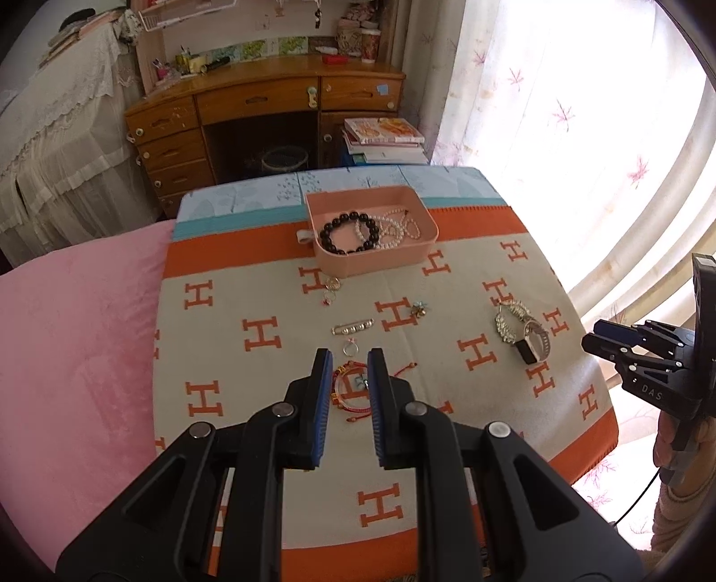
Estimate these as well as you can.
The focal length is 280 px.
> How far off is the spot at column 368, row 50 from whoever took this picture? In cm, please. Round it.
The spot at column 368, row 50 sits about 92cm away.
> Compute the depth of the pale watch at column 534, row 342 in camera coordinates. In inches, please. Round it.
Somewhere near 13in.
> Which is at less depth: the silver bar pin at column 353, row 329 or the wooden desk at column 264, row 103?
The silver bar pin is closest.
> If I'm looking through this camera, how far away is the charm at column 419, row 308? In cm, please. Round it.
35cm or so.
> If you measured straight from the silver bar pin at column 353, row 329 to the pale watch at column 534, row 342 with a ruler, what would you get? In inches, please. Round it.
roughly 11in
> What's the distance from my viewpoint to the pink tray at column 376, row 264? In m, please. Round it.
I'd say 0.38m.
